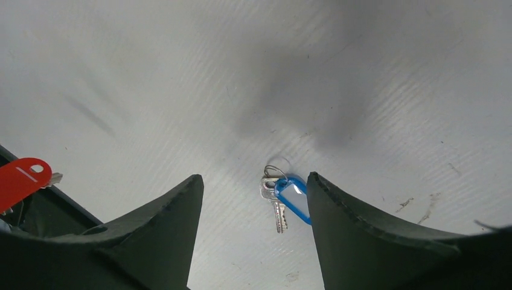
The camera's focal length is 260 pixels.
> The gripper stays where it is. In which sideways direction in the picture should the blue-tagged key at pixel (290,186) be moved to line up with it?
left
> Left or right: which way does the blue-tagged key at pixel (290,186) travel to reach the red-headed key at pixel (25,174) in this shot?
left
